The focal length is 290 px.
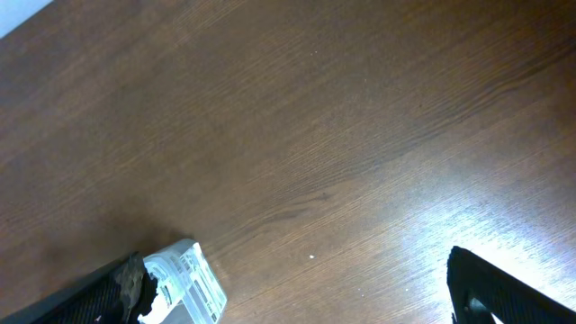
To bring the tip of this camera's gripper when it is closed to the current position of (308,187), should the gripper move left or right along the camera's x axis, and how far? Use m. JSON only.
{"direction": "right", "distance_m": 0.031}

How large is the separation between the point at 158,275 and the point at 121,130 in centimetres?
22.0

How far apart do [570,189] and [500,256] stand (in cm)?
11.9

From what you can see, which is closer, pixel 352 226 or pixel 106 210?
pixel 352 226

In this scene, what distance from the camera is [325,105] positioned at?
382 mm

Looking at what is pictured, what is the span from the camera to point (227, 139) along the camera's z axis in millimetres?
395

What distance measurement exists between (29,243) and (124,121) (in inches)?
9.29

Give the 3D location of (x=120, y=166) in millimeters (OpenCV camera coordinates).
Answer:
(-233, 7, 410)

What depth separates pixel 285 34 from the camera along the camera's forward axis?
381 mm

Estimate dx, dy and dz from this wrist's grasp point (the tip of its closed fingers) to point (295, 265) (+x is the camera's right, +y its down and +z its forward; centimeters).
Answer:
(1.4, 10.8, 30.3)

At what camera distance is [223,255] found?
40.5 cm

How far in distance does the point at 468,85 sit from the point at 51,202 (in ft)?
1.955

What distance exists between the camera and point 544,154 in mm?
363

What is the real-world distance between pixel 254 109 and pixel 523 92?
13.40 inches

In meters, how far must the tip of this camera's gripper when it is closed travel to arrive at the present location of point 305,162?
0.296

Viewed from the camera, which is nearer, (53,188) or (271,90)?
(271,90)

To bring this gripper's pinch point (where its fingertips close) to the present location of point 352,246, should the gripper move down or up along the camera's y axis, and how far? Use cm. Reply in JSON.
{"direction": "down", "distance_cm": 7.9}

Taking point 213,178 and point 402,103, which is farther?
point 213,178

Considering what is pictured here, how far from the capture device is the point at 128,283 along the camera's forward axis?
7.8 cm

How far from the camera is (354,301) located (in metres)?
0.394

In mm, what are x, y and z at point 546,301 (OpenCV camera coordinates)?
(56, 30, 62)

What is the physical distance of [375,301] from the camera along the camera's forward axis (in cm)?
39.1

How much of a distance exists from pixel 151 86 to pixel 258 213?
228mm

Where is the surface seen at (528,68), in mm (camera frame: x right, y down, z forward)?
(302, -114, 359)

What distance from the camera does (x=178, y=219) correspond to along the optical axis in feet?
1.334
